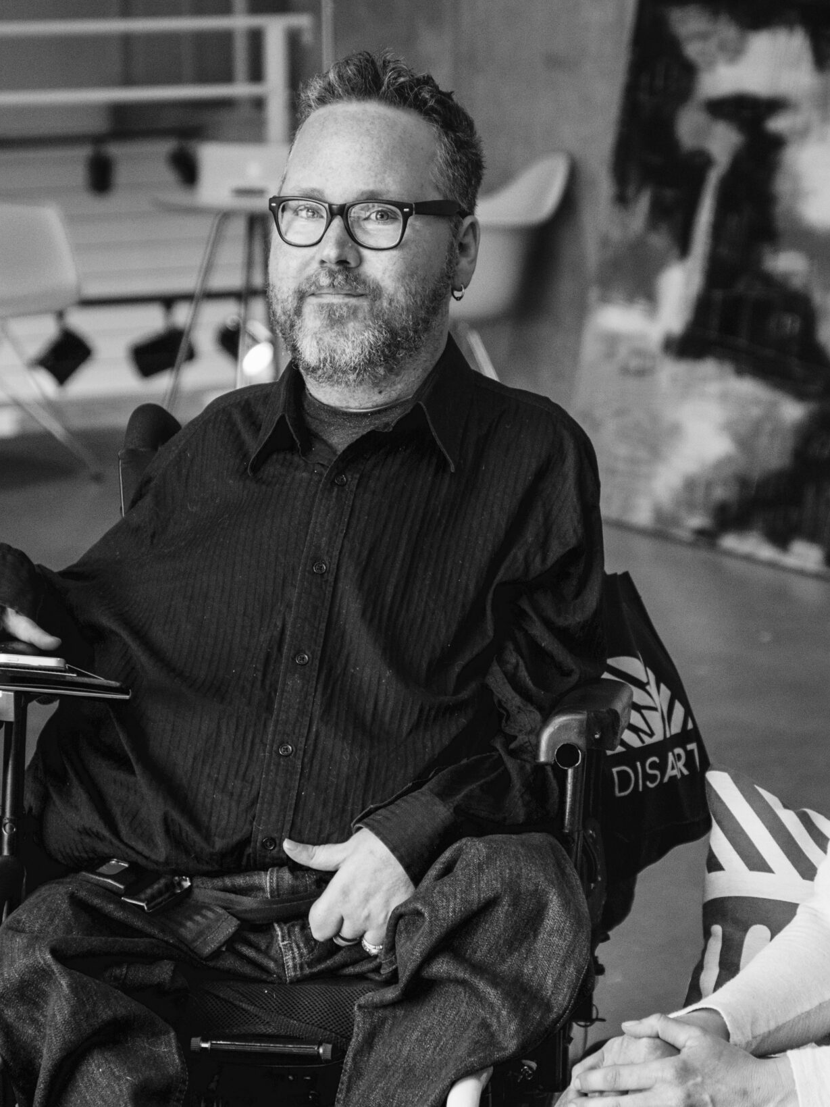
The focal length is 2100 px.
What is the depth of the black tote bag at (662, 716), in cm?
254.7
